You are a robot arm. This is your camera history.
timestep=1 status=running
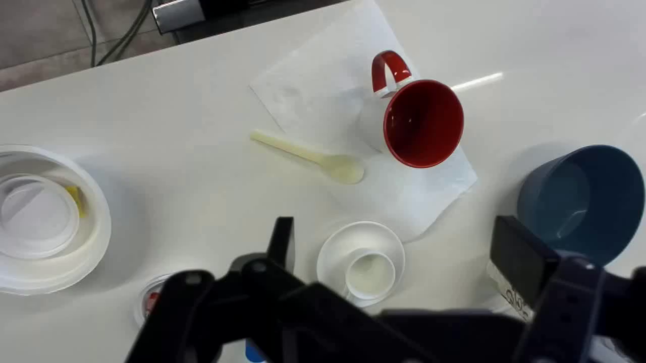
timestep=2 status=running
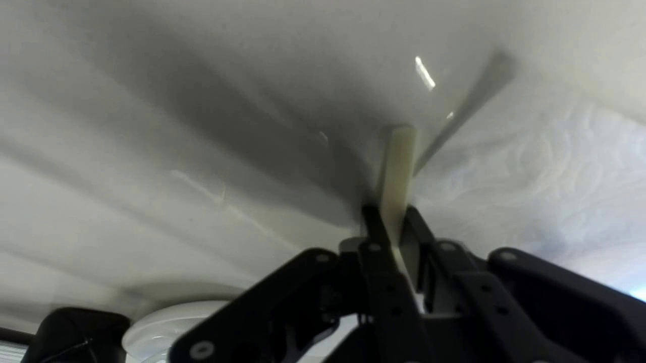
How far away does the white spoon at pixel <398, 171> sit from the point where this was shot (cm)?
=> ~14.7 cm
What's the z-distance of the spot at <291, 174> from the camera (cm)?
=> ~15.1 cm
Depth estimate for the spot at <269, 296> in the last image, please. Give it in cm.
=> ~10.1 cm
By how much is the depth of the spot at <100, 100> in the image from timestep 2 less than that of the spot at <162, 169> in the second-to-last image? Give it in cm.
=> 31.2 cm
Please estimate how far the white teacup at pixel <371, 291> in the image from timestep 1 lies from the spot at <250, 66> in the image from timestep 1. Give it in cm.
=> ~32.3 cm
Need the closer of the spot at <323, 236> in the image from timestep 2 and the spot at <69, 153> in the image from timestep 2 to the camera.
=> the spot at <69, 153> in the image from timestep 2
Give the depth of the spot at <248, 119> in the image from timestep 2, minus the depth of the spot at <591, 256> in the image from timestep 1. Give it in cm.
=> -39.3 cm
